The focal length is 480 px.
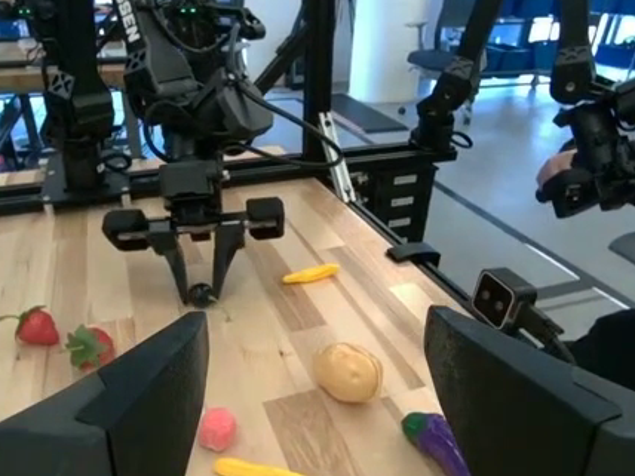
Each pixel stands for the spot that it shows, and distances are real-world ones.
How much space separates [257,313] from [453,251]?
6.879ft

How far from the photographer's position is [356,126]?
14.417 ft

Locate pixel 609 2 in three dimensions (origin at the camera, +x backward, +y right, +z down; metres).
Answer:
(-4.770, 2.699, -2.199)

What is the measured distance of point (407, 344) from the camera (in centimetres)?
45.0

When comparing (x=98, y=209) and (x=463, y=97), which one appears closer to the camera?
(x=98, y=209)

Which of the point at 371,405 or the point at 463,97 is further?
the point at 463,97

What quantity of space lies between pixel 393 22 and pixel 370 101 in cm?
78.6

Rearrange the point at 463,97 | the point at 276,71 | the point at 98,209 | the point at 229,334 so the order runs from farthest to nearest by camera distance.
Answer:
the point at 463,97 → the point at 276,71 → the point at 98,209 → the point at 229,334

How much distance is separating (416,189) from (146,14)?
1.866ft

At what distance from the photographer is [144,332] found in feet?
1.432

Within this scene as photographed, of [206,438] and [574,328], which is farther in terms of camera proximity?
[574,328]

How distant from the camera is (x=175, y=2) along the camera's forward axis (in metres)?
0.496

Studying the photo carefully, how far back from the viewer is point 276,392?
1.263 feet

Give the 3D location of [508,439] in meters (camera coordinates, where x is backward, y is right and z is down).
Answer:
(-0.078, 0.030, 0.032)

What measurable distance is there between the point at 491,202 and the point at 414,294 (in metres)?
2.631

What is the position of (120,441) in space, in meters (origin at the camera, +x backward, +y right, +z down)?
(-0.058, -0.025, 0.026)

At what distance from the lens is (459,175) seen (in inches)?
132.39

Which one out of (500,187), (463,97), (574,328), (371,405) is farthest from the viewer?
(500,187)

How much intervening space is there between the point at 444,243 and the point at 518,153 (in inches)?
68.40

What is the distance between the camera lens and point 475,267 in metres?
2.300

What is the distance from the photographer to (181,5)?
0.497 metres

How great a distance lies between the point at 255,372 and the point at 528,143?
417.4cm

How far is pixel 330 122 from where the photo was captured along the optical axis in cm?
78.1
